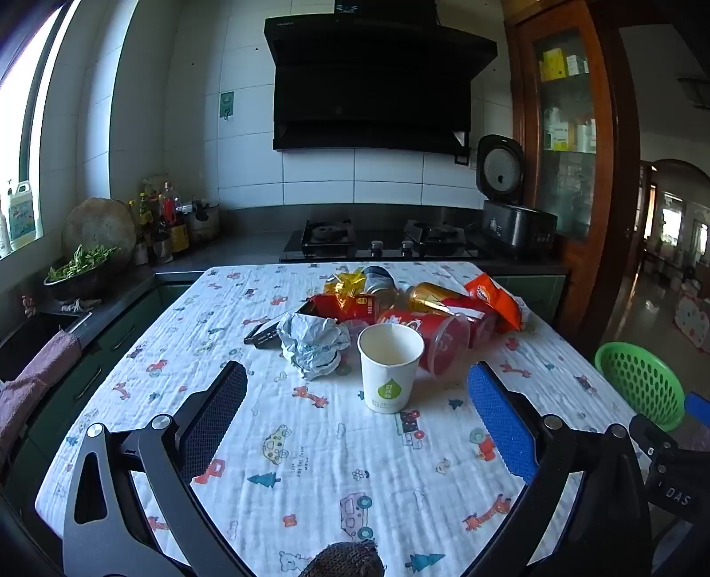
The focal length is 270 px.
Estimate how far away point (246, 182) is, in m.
1.130
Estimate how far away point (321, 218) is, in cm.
122.2
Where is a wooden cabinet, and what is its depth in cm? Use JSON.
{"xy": [568, 133], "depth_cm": 79.8}
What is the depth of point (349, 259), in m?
0.836
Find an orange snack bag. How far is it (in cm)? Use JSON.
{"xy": [495, 297], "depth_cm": 36.5}
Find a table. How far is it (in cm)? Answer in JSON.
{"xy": [311, 444], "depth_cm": 24.1}
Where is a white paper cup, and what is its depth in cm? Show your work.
Pixel: (389, 367)
Opposite edges: (361, 372), (419, 364)
Span in pixels = √((419 - 361)² + (372 - 364)²) = 59 px
Actual span ≈ 5.7 cm
Depth = focal length · actual span / span in pixels = 270 · 5.7 / 59 = 26.1 cm
